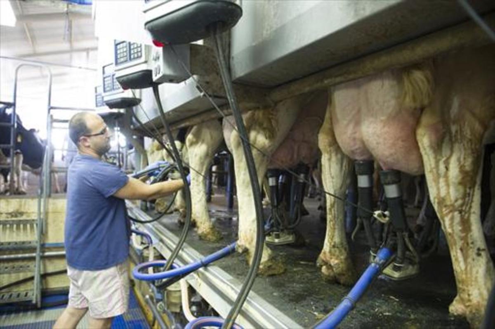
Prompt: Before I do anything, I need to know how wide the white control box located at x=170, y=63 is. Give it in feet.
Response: roughly 0.7 feet

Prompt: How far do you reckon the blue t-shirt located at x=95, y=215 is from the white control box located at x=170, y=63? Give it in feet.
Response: Approximately 3.6 feet.

